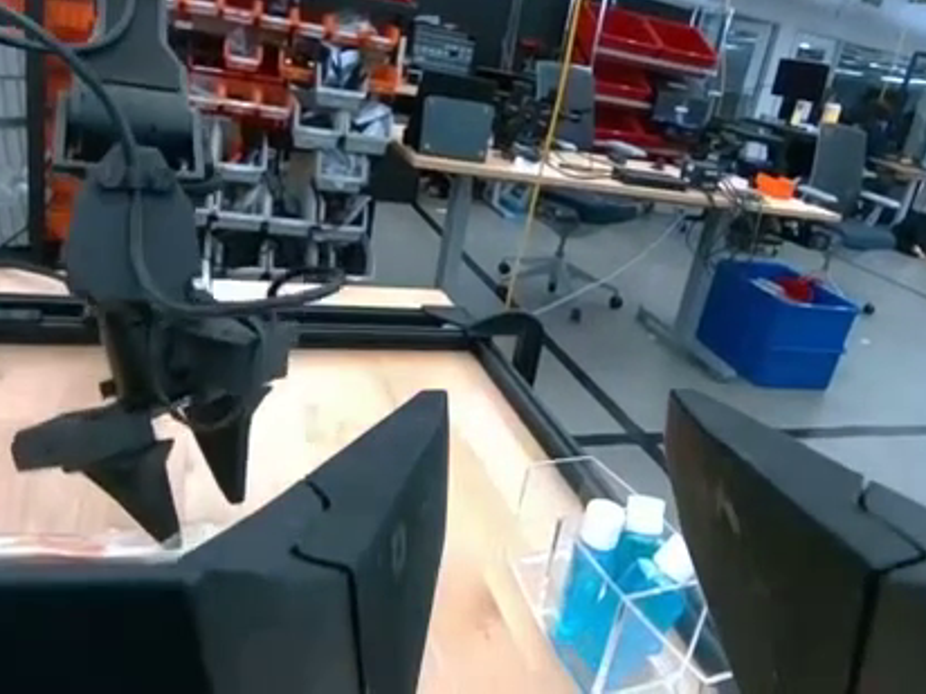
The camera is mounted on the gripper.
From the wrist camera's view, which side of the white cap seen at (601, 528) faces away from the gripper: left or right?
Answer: right
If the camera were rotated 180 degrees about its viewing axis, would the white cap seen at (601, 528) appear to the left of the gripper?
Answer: yes
